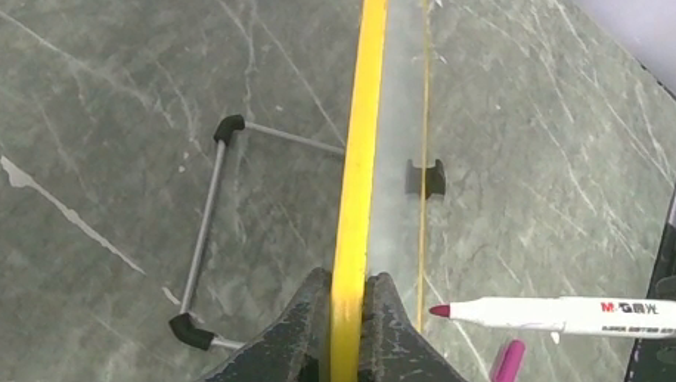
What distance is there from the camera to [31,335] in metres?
0.328

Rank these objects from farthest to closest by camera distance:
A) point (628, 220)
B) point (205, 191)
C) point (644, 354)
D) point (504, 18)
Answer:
point (504, 18)
point (628, 220)
point (644, 354)
point (205, 191)

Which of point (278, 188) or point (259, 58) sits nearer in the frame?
point (278, 188)

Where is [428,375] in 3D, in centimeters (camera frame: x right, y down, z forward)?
(1.2, 2.5, 8.5)

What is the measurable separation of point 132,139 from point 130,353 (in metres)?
0.134

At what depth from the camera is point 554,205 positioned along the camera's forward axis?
558 mm

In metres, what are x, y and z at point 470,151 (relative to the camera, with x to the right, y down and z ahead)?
(0.114, -0.034, 0.541)

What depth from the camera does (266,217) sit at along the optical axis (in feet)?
1.380

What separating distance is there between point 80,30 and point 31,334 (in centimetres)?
20.2

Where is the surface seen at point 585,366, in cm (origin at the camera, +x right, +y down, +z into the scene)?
(19.5, 13.8, 48.4)

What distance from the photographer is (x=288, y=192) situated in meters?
0.438

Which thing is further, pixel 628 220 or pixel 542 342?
pixel 628 220

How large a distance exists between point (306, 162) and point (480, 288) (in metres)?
0.161

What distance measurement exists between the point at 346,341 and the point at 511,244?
1.397 ft

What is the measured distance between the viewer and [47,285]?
343 mm

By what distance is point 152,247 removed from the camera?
378 mm

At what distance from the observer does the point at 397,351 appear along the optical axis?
0.309 feet

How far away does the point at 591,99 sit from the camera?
0.669 m

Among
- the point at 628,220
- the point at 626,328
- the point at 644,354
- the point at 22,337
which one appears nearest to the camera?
the point at 626,328

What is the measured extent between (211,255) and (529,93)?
0.375 metres

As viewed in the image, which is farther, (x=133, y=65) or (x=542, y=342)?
(x=542, y=342)

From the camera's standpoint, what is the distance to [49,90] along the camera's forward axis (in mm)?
396

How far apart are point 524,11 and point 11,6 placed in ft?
1.636
